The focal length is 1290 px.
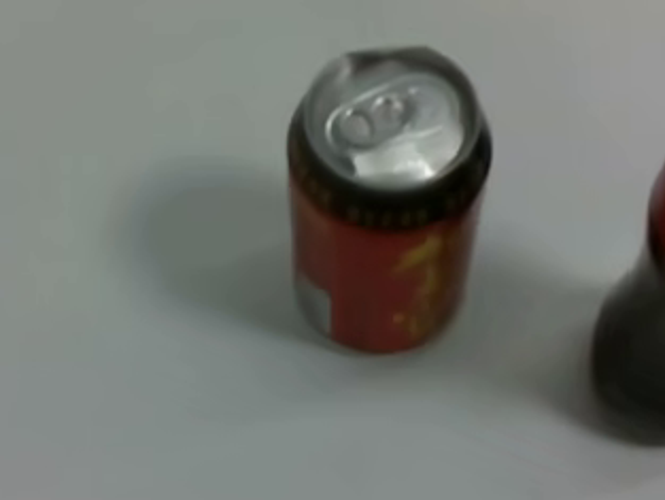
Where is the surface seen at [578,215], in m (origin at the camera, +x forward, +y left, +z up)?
(0.493, -0.093, 0.013)

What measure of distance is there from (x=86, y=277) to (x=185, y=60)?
10.8cm

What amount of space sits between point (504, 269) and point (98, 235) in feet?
0.507

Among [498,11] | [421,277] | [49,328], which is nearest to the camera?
[421,277]

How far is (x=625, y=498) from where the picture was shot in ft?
1.432

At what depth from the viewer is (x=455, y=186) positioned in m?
0.382

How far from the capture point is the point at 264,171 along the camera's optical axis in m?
0.506

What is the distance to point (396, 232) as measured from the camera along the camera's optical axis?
1.266 feet

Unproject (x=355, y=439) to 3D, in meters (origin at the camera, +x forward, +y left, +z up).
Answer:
(0.449, -0.008, -0.066)

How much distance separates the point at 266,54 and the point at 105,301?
129 mm

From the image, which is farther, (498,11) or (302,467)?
(498,11)

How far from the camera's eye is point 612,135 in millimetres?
512

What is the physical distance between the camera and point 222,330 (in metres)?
0.471

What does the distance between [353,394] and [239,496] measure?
0.178 feet

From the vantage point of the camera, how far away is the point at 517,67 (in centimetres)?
53.0

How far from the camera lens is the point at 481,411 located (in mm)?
453

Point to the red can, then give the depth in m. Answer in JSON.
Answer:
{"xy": [387, 203], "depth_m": 0.378}

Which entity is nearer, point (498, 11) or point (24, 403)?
point (24, 403)
